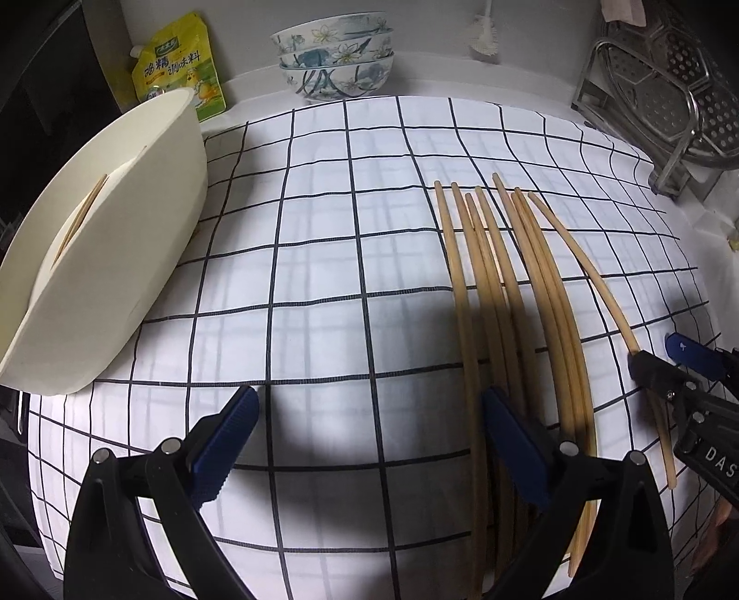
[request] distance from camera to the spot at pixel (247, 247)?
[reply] Approx. 6.1 in
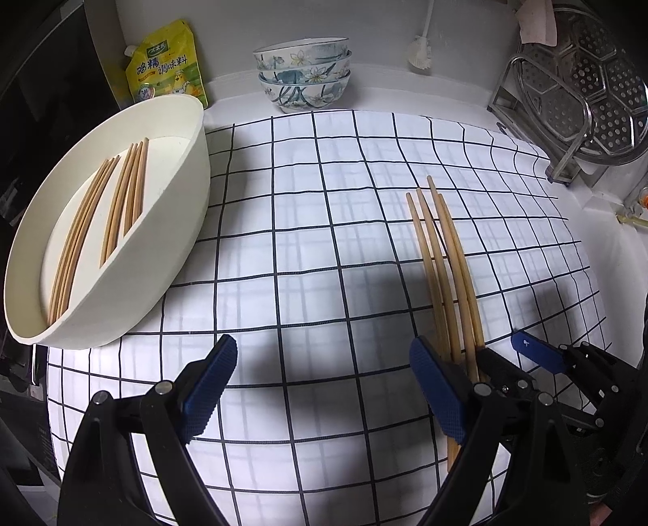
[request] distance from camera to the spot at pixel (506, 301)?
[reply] Approx. 6.9 in
